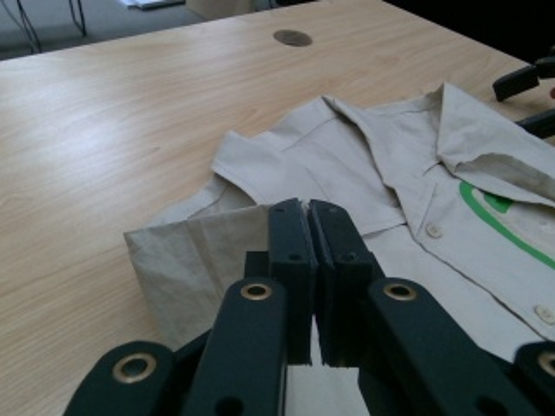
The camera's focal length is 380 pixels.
What's the distance to point (318, 266) from the camera position?
[A] 8.5 cm
[B] 18.0 cm
A
Is point (18, 16) located more distant from the camera compared to point (337, 54)?
[A] Yes
[B] No
A
Point (540, 101) or point (124, 311): which one is farther away from the camera?
[A] point (540, 101)
[B] point (124, 311)
A
Estimate the distance between the camera and point (394, 252).
[A] 12.1 cm
[B] 23.2 cm
B
Give the depth of point (300, 73) relative to the camera.
[A] 19.2 cm
[B] 39.9 cm
B
